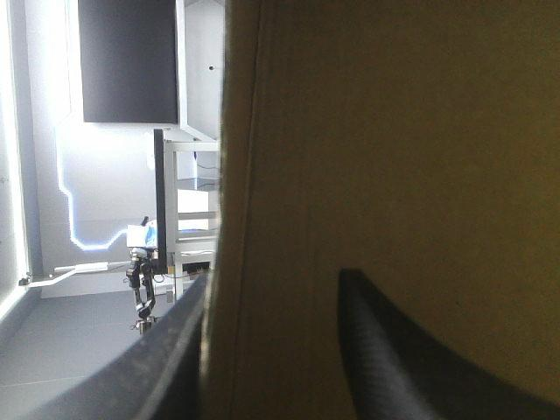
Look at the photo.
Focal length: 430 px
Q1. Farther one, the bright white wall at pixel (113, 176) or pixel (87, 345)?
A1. the bright white wall at pixel (113, 176)

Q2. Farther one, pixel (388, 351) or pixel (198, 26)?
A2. pixel (198, 26)

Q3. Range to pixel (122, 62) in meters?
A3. approx. 4.29 m

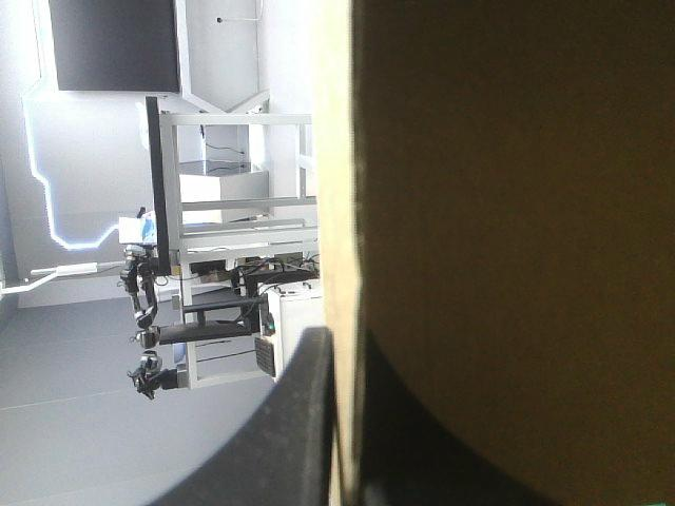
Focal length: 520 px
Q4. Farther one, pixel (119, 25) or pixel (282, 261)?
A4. pixel (119, 25)

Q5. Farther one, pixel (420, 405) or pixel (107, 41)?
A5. pixel (107, 41)

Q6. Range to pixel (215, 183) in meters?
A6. approx. 3.76 m

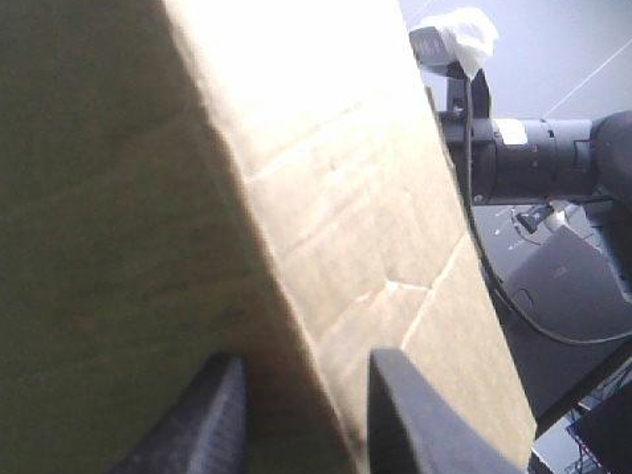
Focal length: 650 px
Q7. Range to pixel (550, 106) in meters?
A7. approx. 2.73 m

